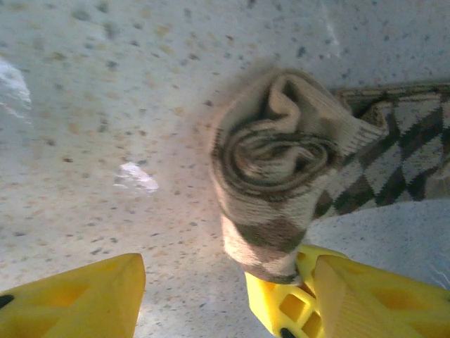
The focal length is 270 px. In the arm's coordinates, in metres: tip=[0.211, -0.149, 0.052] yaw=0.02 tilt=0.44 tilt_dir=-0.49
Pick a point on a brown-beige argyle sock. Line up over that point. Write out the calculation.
Brown-beige argyle sock: pixel (302, 154)
Going straight down, the gripper lands at: (192, 187)
Offset right in the picture ≈ 0.036 m
Offset up in the picture ≈ 0.027 m
Picture right, in the arm's axes = (cos(yaw), sin(yaw)) = (cos(0.02), sin(0.02)) = (1.000, 0.020)
Picture up, in the arm's axes = (-sin(yaw), cos(yaw)) = (-0.020, 1.000)
Move = offset right × picture right + offset up × picture up = 0.036 × (1.000, 0.020) + 0.027 × (-0.020, 1.000) = (0.035, 0.028) m
New position = tip + move = (0.211, -0.149) + (0.035, 0.028) = (0.246, -0.121) m
Length of the move = √(0.035² + 0.028²) = 0.045 m
Lined up before moving (within 0.02 m)? 0.045 ≥ 0.02, so no
